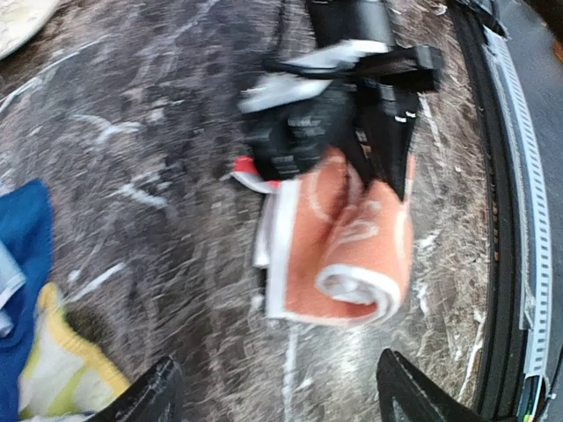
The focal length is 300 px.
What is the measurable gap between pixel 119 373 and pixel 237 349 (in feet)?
0.293

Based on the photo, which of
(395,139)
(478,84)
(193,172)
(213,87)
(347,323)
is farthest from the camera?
(478,84)

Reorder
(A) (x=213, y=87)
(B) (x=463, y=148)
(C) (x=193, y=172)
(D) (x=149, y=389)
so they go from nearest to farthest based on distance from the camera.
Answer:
(D) (x=149, y=389) → (C) (x=193, y=172) → (A) (x=213, y=87) → (B) (x=463, y=148)

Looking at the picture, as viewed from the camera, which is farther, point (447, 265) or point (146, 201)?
point (447, 265)

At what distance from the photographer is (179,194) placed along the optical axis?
0.711 ft

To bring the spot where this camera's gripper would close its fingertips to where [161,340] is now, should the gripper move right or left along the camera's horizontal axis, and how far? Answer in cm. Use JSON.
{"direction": "left", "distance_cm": 8.1}

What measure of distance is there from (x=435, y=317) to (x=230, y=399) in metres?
0.177

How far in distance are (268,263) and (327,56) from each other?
13.6 cm

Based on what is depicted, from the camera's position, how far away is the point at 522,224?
0.260 m

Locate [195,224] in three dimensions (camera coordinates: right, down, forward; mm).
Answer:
(-56, 9, 213)

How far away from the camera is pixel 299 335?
20.3 centimetres

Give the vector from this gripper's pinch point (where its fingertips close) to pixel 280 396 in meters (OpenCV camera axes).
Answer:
(0.002, 0.078, 0.096)

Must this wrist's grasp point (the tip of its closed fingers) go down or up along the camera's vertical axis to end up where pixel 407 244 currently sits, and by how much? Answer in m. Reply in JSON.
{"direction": "up", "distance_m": 0.035}

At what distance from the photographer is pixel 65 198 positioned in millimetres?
201

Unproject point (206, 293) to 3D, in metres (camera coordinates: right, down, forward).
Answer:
(-0.047, 0.056, 0.202)

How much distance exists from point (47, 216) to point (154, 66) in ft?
0.536

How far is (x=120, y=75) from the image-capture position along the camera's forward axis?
0.237m

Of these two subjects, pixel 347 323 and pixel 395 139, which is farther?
pixel 347 323

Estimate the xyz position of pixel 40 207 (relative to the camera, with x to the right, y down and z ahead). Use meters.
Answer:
(-0.186, -0.003, 0.191)

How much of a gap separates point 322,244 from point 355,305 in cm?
4.8

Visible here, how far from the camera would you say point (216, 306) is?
0.657 feet

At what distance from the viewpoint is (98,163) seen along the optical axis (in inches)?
8.38

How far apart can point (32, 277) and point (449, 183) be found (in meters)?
0.365

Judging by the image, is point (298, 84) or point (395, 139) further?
point (395, 139)

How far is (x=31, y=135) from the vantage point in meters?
0.209

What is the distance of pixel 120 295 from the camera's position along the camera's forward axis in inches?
7.51

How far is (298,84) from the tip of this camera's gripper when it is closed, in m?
0.105
